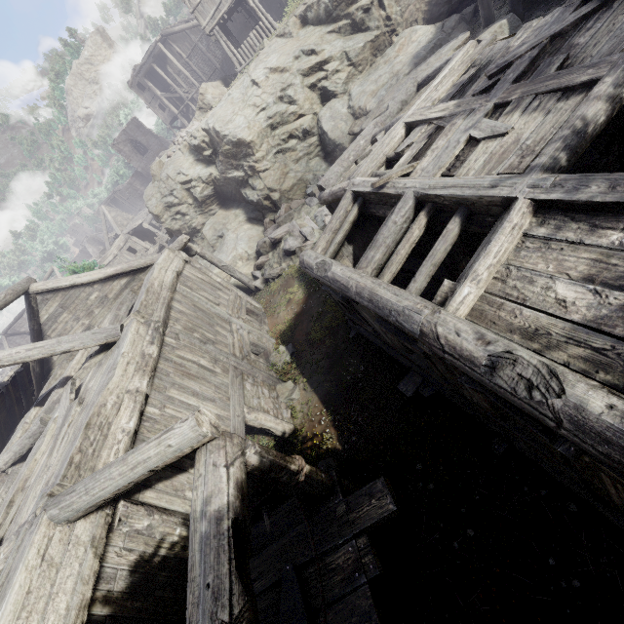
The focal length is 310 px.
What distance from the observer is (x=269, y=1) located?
2584 centimetres

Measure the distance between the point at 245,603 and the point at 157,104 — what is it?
4986 centimetres

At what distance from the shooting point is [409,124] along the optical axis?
7.64m

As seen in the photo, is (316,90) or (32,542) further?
(316,90)

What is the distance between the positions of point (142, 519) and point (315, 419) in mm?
5144

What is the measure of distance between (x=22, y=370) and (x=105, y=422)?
978cm

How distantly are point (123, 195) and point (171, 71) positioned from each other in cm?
4732

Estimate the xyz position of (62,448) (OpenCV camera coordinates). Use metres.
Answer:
(-4.53, 2.49, 5.67)

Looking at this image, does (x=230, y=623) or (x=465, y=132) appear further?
(x=465, y=132)

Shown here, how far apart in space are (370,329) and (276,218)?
11.1 metres

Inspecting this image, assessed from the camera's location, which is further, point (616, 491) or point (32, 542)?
point (32, 542)

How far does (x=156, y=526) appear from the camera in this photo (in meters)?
4.79

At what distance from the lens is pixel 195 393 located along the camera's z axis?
758cm

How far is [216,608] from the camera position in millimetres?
2695

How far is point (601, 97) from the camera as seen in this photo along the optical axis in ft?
13.3

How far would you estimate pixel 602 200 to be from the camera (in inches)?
129

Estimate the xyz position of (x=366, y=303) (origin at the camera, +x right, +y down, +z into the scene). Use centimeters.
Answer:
(92, -14, 532)

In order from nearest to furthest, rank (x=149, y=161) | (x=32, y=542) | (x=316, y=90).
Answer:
(x=32, y=542)
(x=316, y=90)
(x=149, y=161)

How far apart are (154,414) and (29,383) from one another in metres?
10.8

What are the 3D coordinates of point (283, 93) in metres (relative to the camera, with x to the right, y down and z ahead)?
(-1.45, -11.02, 15.70)

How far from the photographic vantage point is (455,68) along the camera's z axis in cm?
774

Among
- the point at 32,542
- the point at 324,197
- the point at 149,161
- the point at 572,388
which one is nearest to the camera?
the point at 572,388

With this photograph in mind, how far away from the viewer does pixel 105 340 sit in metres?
7.86
